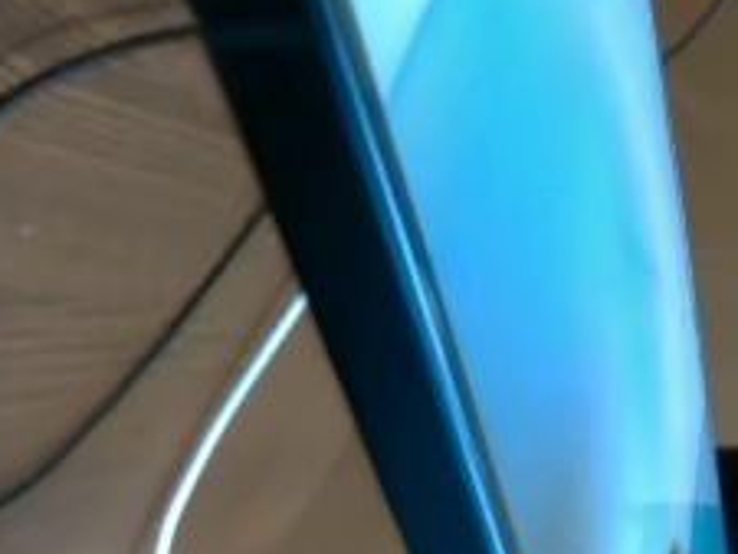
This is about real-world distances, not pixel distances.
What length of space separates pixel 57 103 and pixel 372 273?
0.320 meters

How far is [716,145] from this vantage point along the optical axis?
922 millimetres

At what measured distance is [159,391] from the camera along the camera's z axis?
1.810ft

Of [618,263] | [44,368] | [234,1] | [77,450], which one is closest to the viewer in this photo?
[234,1]

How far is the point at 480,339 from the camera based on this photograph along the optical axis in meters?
0.068

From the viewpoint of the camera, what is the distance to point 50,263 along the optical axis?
0.409 metres

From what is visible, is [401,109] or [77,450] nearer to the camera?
[401,109]

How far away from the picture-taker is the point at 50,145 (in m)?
0.369

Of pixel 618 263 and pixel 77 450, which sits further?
pixel 77 450

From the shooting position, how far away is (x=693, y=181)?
924 millimetres

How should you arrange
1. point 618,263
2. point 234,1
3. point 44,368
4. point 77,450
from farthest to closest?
point 77,450 → point 44,368 → point 618,263 → point 234,1

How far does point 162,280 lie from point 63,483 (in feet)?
0.367

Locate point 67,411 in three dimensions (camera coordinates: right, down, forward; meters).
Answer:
(-0.124, 0.058, 0.486)

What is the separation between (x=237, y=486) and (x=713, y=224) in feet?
1.522

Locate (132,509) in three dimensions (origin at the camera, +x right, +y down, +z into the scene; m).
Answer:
(-0.125, 0.128, 0.615)

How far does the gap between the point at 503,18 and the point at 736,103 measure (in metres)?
0.917

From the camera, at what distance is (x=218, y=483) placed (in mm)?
725

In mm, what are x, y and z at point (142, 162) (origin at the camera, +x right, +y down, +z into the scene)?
(-80, -42, 422)

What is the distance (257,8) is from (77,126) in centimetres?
33.6

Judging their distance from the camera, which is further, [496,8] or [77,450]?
[77,450]

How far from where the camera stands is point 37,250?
1.306ft

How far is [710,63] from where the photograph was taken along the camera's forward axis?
930 mm

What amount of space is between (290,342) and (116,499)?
0.146m
